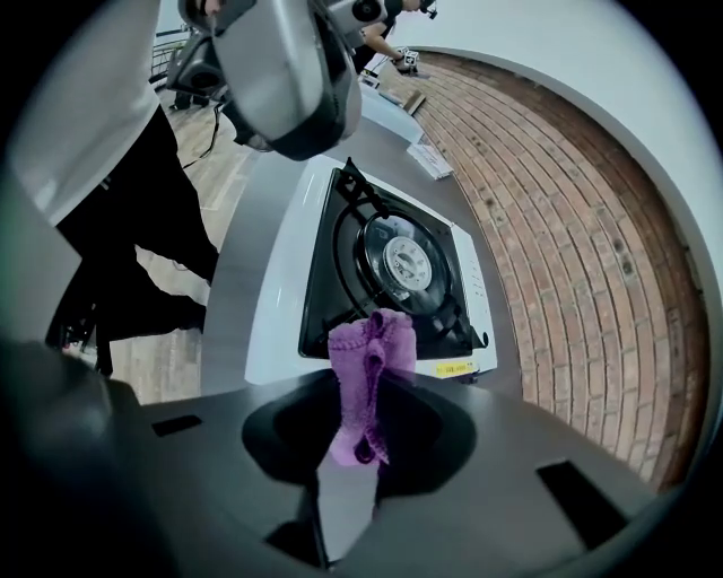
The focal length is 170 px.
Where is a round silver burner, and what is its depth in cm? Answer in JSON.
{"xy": [407, 261], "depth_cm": 19.7}
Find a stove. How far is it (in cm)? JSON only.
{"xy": [277, 295], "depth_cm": 11.5}
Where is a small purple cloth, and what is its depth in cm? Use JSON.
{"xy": [368, 359], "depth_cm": 9.6}
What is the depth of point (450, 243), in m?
0.252
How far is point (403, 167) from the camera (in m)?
0.484
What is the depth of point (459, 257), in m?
0.250
